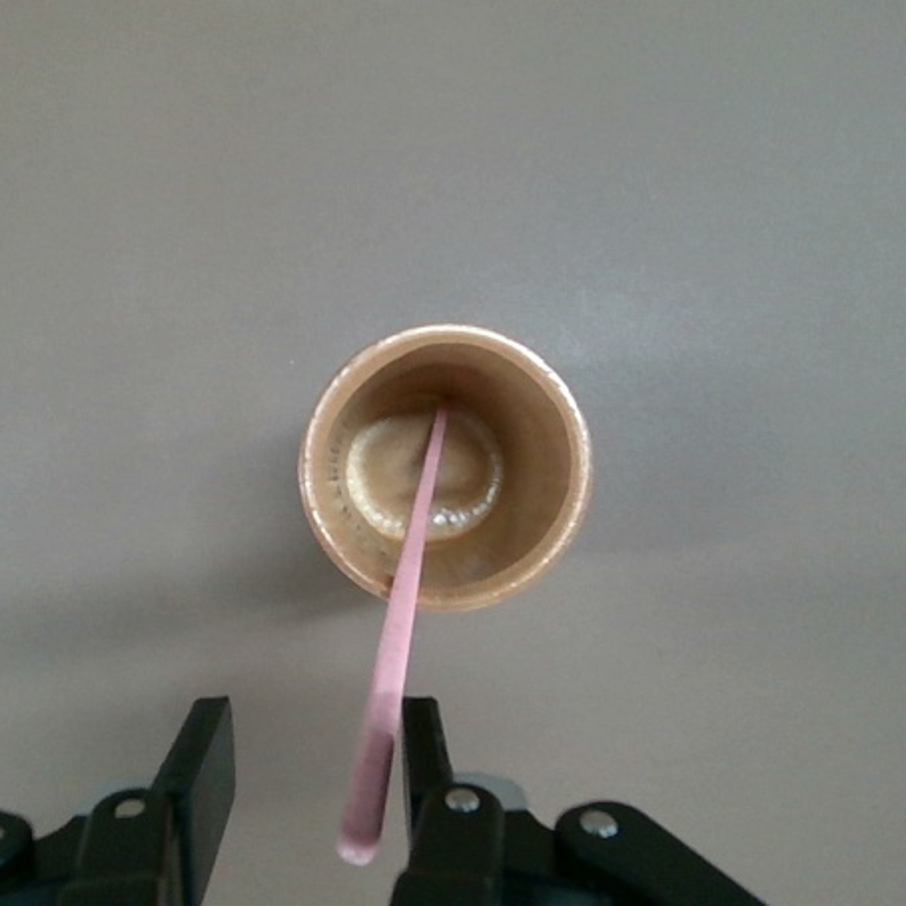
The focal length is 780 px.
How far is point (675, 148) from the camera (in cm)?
33.8
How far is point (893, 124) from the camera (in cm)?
33.6
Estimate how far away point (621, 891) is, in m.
0.096
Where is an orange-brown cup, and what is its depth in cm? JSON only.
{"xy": [513, 479], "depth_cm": 29.2}
